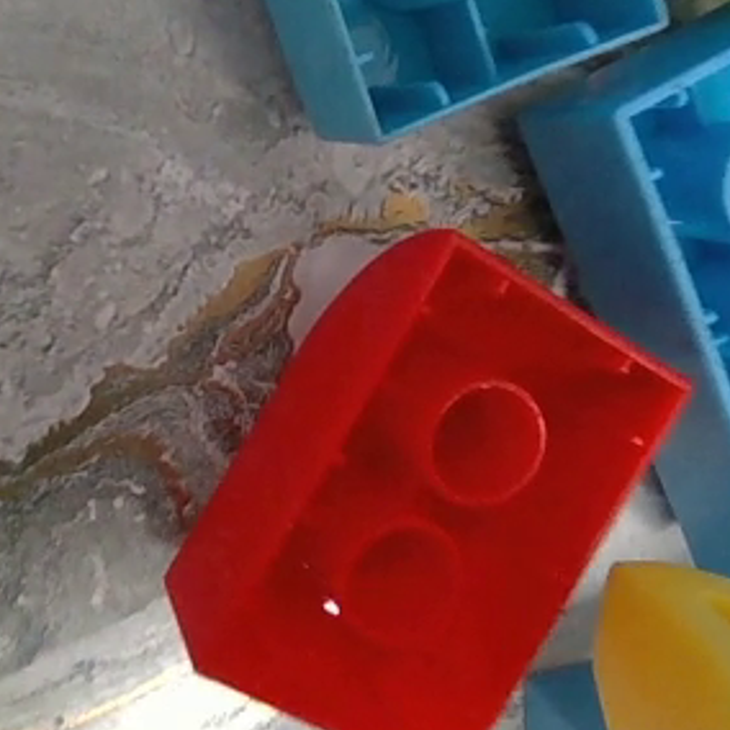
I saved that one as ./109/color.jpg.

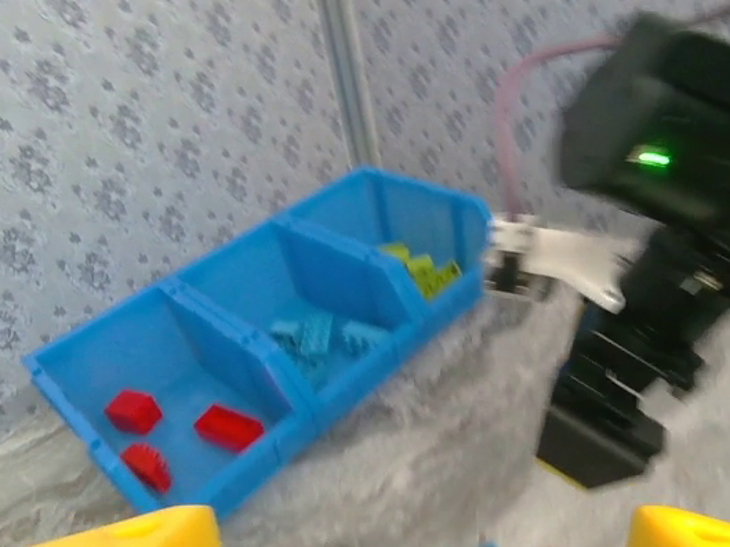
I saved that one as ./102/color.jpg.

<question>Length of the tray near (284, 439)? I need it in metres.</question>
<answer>around 0.453 m</answer>
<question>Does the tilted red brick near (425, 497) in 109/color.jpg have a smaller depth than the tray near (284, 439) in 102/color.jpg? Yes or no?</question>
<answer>yes</answer>
